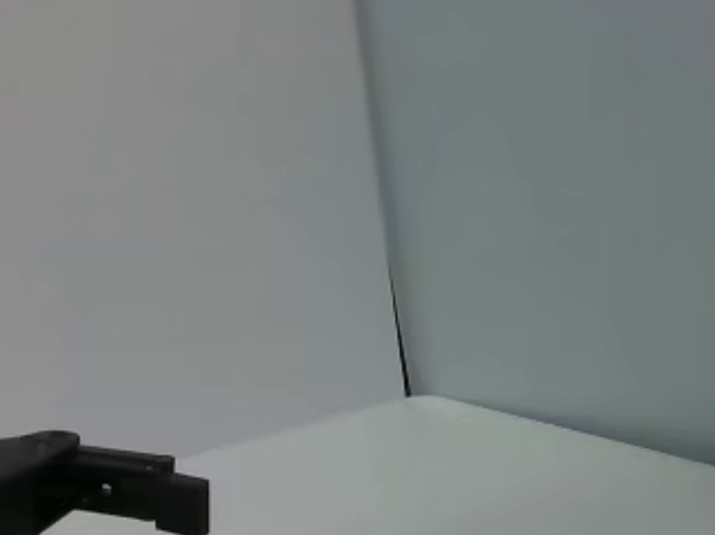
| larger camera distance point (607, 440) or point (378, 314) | point (378, 314) |
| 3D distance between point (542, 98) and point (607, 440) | 219 mm |
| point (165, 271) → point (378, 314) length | 174 mm |
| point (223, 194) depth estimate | 964 mm |
